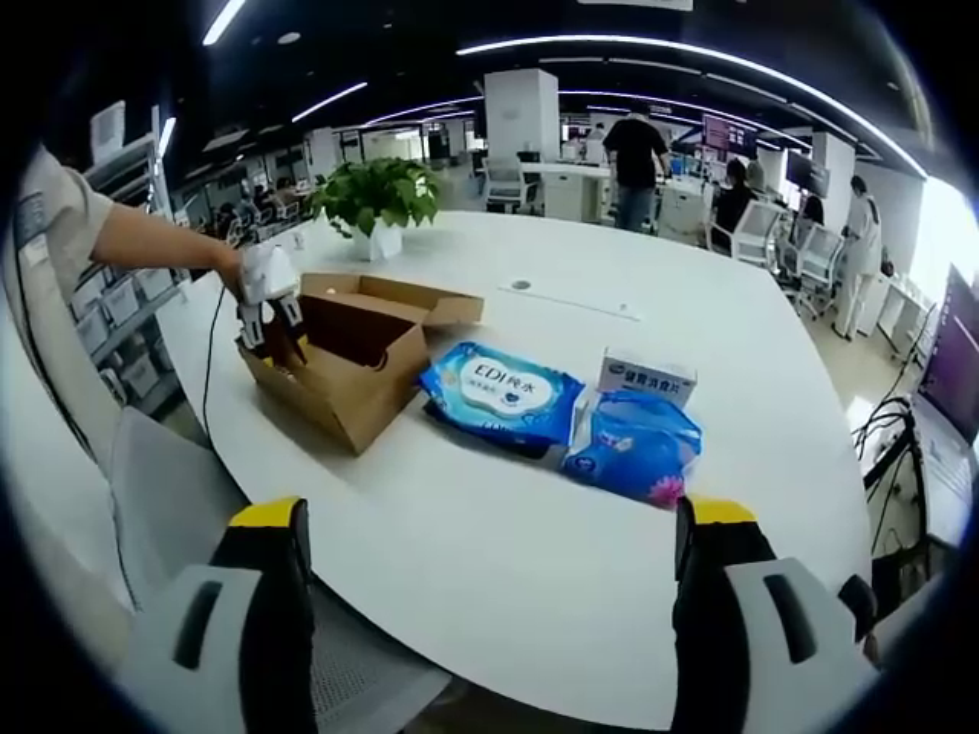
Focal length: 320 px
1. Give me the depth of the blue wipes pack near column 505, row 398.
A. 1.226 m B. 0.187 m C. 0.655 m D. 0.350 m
D
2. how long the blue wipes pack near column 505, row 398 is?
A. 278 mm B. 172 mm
B
